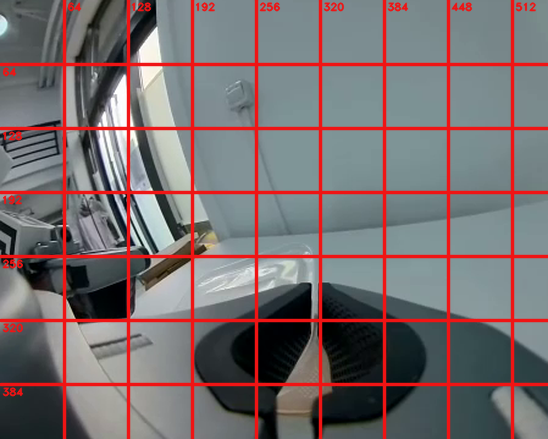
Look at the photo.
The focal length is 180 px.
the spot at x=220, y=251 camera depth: 73cm
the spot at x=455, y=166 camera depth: 34cm
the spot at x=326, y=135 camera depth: 49cm
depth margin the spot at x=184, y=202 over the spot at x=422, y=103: 118cm
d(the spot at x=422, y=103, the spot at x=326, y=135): 29cm
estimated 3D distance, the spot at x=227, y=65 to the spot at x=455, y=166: 82cm
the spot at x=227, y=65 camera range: 53cm
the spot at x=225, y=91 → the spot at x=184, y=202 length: 111cm
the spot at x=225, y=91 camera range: 58cm
